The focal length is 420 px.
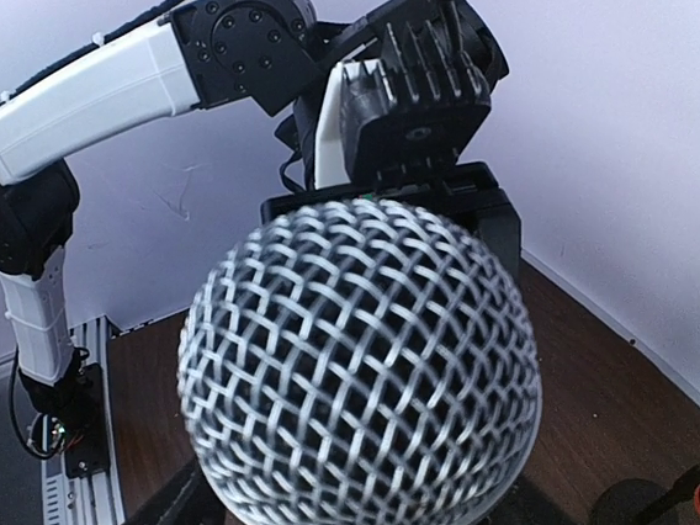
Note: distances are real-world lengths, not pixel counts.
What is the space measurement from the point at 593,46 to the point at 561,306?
0.381m

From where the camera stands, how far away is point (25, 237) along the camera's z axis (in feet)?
0.808

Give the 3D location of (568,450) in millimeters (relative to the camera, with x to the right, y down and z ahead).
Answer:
(257, 222, 413)

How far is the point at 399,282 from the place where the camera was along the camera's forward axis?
2.43 inches

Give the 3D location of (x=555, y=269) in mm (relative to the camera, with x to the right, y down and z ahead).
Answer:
(353, 13, 663)

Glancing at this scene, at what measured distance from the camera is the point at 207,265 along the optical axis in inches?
28.11

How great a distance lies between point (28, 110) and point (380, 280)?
0.264 meters

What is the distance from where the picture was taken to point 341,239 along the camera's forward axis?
0.066 metres

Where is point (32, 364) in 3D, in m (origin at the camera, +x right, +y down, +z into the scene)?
(-0.361, 0.119, 0.372)

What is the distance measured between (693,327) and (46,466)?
91.5cm

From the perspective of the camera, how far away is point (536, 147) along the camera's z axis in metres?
0.604

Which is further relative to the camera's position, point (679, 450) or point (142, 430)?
point (142, 430)

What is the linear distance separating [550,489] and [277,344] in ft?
1.526

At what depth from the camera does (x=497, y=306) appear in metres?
0.065

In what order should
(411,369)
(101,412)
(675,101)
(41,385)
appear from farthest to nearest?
(101,412)
(41,385)
(675,101)
(411,369)

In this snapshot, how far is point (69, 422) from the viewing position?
1.489 feet

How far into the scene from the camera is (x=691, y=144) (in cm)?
36.1

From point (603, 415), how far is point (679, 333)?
170 millimetres

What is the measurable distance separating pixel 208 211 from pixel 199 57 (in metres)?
0.504

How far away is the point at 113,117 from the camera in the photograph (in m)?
0.204

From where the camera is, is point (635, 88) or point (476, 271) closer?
point (476, 271)

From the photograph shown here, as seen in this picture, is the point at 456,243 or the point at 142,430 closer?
the point at 456,243

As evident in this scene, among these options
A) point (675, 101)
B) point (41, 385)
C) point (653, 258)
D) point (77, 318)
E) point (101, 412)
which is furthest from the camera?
point (77, 318)
